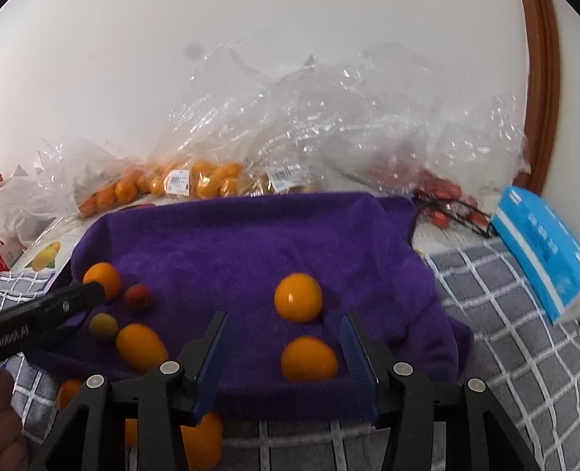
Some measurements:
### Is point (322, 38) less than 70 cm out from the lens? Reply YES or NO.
YES.

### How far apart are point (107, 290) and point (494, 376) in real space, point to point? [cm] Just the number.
31.8

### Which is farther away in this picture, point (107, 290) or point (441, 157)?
point (441, 157)

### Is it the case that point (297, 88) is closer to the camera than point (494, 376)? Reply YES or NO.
NO.

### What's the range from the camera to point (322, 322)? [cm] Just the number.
17.9

